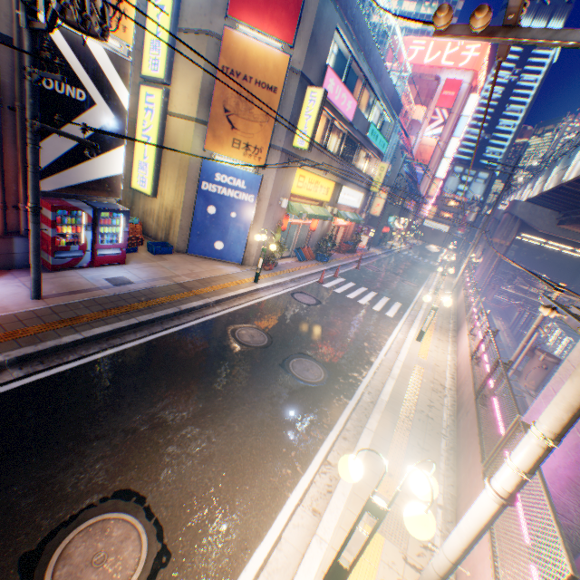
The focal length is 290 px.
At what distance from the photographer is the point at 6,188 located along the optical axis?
7754 millimetres

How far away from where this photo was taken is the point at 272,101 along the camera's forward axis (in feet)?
39.8

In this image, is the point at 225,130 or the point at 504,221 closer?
the point at 225,130

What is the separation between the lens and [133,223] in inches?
522

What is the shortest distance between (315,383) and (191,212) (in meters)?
9.70

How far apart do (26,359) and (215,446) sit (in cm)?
424

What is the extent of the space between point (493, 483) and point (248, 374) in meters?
5.54

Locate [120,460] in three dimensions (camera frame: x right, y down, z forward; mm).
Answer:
(-2721, 2750, 4668)

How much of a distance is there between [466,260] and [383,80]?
1343 cm

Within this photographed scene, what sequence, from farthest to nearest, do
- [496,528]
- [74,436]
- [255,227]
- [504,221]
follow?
[504,221] > [255,227] > [74,436] > [496,528]

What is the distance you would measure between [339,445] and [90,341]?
6.22 meters

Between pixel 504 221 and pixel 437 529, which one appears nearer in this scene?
pixel 437 529

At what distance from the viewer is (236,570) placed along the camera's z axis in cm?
382

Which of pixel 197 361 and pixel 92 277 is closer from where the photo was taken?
pixel 197 361

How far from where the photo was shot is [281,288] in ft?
45.8

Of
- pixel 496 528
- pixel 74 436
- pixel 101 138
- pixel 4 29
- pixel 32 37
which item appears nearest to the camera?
pixel 496 528

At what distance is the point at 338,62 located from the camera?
50.1ft

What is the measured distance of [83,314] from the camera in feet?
24.7

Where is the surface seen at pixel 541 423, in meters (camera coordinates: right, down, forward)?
(2.28, 1.21, 2.63)

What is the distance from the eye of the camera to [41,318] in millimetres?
6902

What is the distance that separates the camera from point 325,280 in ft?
57.2

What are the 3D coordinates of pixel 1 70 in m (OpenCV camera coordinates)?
(-7.01, -5.34, 7.04)

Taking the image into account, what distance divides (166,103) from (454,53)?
57.4 meters
